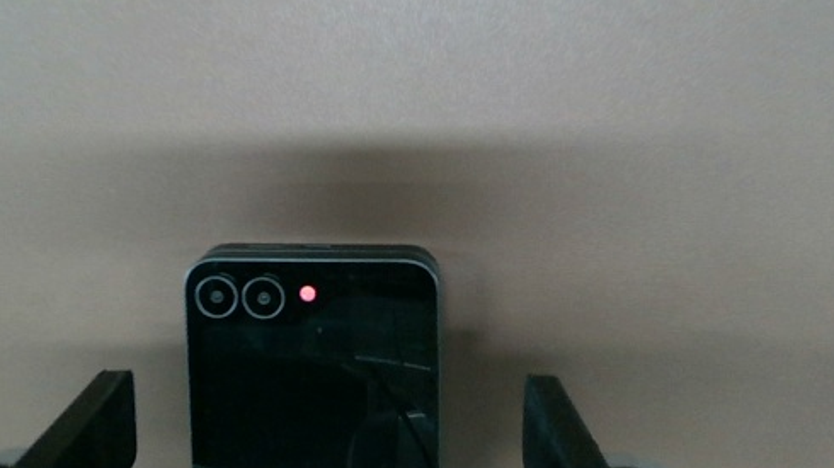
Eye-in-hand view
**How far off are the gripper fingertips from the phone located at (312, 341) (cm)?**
1.3 centimetres

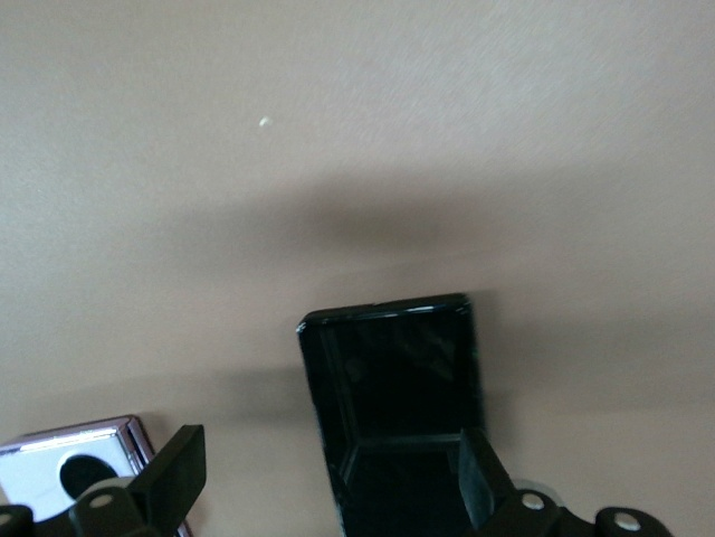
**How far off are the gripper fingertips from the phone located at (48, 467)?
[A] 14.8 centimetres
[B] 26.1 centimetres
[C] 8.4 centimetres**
[A]

